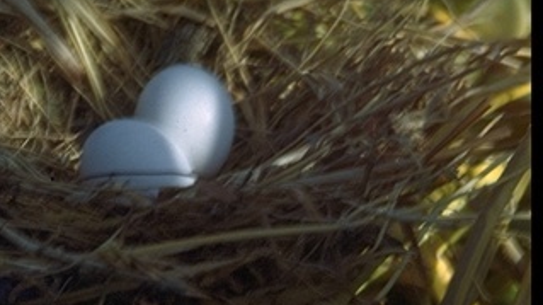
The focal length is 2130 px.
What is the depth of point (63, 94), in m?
0.527
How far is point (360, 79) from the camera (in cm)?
50.0
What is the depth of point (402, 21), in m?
0.512
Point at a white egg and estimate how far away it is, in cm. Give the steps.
Position in the image: (133, 157)
Edge pixels: (84, 147), (191, 169)
Span in the image = √((191 - 84)² + (169 - 147)²) = 109 px
Real span ≈ 2.5 cm
Depth = focal length × real span / span in the image = 2130 × 2.5 / 109 = 48.9 cm
